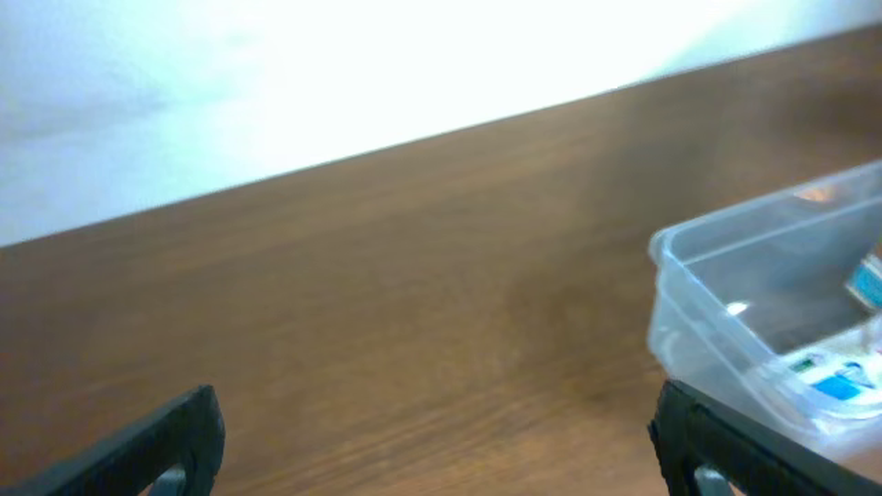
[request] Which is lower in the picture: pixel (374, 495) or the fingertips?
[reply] pixel (374, 495)
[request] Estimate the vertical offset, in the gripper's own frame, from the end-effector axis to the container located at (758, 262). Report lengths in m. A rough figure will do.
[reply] down 0.08 m
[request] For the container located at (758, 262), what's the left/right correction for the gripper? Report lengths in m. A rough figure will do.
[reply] right 0.22 m
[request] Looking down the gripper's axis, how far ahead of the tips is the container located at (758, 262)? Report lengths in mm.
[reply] 209 mm
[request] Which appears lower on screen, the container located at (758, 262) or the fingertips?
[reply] the fingertips
